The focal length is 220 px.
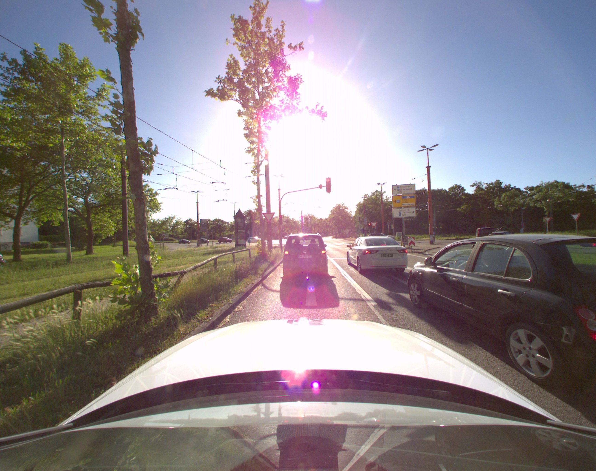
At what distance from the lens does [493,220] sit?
58.6 metres

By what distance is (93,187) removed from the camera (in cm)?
2339

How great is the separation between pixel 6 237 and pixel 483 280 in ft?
196

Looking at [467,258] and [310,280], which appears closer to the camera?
[467,258]

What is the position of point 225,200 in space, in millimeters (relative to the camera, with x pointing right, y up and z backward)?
(-7708, 3346, -22306)

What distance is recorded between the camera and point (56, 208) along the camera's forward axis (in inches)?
1086

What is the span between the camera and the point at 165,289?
150 inches

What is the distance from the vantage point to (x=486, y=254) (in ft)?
10.5

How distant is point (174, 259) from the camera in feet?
52.5

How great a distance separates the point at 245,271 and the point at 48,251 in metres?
40.3

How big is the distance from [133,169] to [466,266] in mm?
5401

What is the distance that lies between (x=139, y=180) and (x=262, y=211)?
9.06 m

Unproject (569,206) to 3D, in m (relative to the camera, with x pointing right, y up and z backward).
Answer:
(58.80, 6.00, -49.00)

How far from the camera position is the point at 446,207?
195 ft

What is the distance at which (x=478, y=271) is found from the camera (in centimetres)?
327

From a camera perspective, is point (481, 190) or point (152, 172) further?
point (481, 190)

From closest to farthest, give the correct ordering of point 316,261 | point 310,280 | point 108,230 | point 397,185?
point 310,280
point 316,261
point 397,185
point 108,230

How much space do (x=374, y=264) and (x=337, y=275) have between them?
138 cm

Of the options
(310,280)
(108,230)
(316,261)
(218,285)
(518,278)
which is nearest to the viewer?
(518,278)

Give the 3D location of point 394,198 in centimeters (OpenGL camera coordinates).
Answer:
(923, 352, -2225)

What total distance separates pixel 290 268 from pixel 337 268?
9.11ft

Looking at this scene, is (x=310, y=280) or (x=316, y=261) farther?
(x=316, y=261)

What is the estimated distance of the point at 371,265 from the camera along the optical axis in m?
8.19
